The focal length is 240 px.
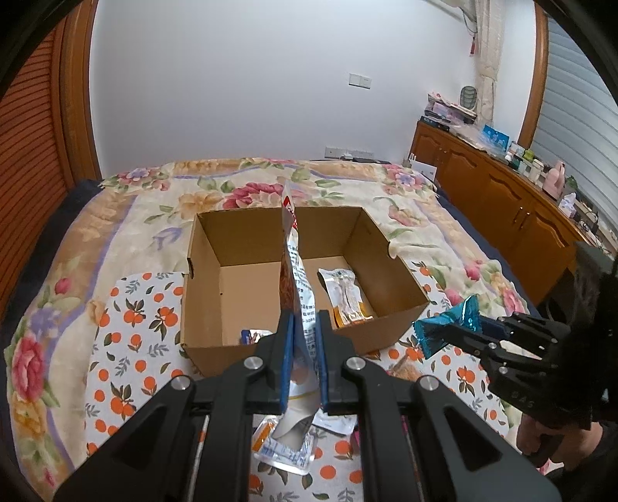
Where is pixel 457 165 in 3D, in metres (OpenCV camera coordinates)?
(1.054, -0.635, 1.336)

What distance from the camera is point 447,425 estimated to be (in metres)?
0.042

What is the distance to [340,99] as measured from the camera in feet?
4.705

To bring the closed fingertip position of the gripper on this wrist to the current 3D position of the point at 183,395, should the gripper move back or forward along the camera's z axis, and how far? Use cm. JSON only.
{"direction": "back", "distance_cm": 7.5}

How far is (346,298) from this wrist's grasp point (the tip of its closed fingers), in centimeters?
29.6

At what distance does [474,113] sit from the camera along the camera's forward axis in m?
1.269

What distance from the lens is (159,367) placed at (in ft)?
0.914

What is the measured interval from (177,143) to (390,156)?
1.702 metres

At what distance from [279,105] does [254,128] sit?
0.235m

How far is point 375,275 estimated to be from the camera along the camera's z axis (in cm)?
41.1

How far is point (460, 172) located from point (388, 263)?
1.450 m

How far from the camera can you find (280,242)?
44.9 centimetres

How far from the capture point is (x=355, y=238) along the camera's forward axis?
1.546 feet

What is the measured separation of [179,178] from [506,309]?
44.98 inches

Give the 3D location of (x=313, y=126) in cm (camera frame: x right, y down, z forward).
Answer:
(4.5, -94.8, 155.0)

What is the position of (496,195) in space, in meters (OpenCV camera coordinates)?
(1.141, -0.363, 1.053)

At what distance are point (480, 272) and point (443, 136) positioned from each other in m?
1.352

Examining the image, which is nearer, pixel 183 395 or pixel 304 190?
pixel 183 395

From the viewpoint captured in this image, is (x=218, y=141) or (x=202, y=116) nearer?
(x=202, y=116)

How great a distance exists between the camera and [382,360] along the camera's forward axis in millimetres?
345

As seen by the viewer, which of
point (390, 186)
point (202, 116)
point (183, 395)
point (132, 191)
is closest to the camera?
point (183, 395)

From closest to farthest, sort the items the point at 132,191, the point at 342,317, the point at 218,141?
the point at 342,317 < the point at 132,191 < the point at 218,141

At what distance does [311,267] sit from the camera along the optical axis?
1.582ft

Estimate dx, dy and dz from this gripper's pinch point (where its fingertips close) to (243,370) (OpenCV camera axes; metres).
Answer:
(-0.021, 0.003, -0.060)

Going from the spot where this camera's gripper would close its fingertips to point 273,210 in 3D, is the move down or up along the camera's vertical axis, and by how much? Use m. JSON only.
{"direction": "up", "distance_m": 0.114}

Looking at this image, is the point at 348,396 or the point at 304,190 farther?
the point at 304,190

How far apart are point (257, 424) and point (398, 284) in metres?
0.292
